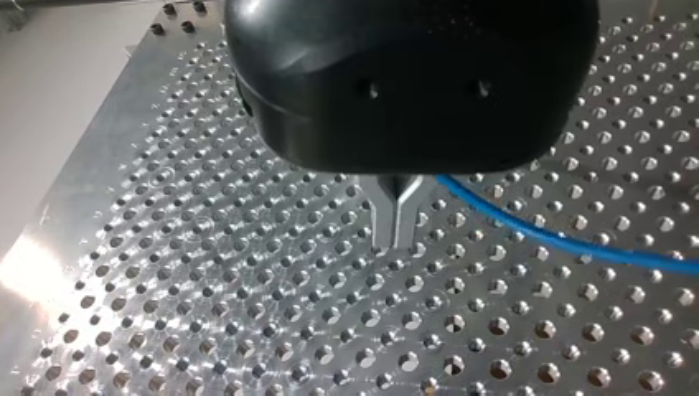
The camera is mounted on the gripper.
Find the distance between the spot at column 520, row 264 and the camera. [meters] around 0.251 meters
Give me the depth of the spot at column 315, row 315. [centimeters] around 25.4 centimeters
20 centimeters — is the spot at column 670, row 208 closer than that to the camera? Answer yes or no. no
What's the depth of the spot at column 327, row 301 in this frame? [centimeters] around 25.7 centimeters
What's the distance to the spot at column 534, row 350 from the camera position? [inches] around 8.9 inches
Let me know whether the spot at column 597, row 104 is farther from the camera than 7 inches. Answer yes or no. yes
